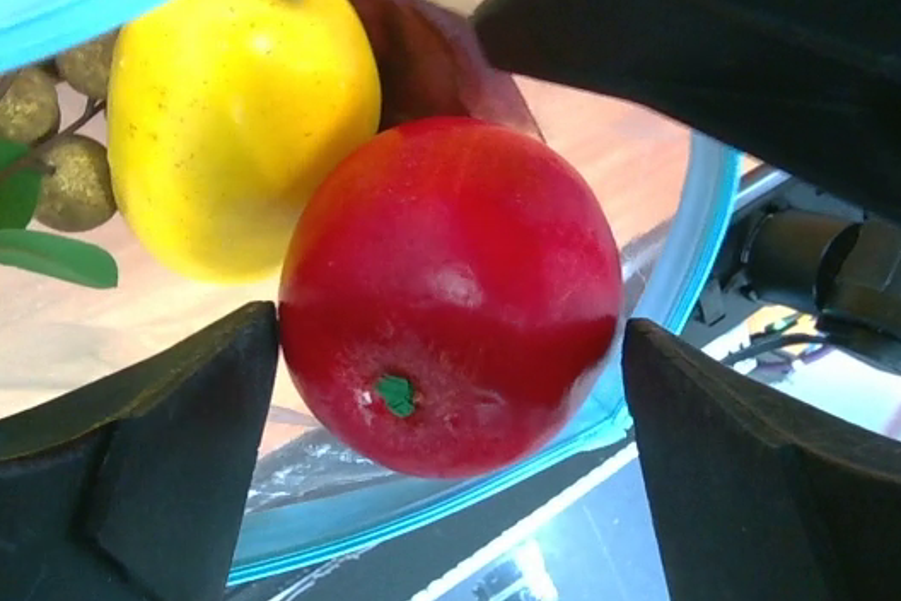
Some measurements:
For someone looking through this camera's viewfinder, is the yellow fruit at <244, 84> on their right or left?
left
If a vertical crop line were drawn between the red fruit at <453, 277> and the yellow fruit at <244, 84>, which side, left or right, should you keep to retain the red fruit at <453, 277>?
right
